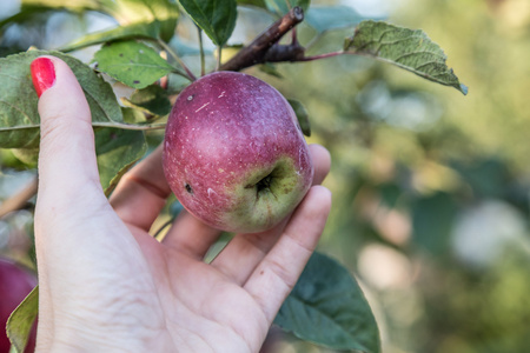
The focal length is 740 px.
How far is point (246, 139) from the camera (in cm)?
29.5
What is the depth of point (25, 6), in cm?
36.5
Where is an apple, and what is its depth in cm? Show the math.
Location: (236, 153)
Edges: (201, 78), (270, 227)
Span in pixels = sqrt((270 - 201)**2 + (227 - 78)**2) = 164 px
True span ~ 6.7 cm
Depth = focal length * true span / span in pixels = 740 * 6.7 / 164 = 30.2 cm
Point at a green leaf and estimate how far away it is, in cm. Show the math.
Location: (403, 51)
Edges: (356, 31), (466, 87)
Span in pixels = sqrt((466 - 356)**2 + (87 - 31)**2) = 123 px
True span ~ 5.3 cm
Depth = focal length * true span / span in pixels = 740 * 5.3 / 123 = 31.9 cm
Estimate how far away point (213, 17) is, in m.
0.32
